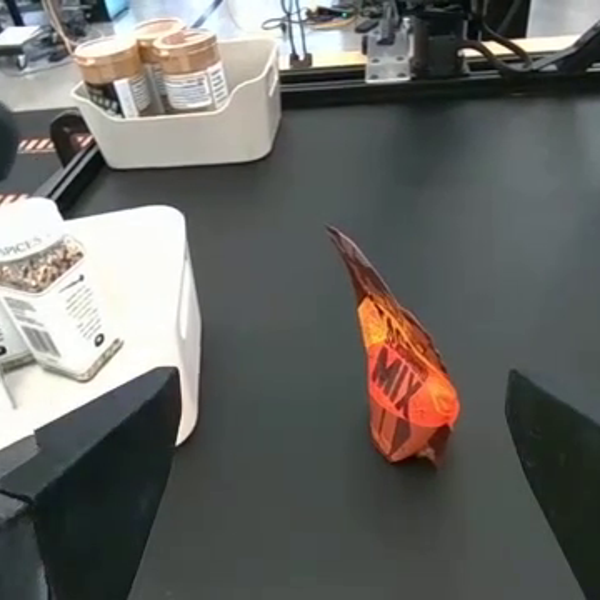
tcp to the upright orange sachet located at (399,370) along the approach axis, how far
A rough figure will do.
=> 0.13 metres.
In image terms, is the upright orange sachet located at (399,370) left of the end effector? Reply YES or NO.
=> NO.
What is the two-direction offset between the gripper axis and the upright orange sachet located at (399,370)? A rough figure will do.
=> Right 0.04 metres, down 0.06 metres.
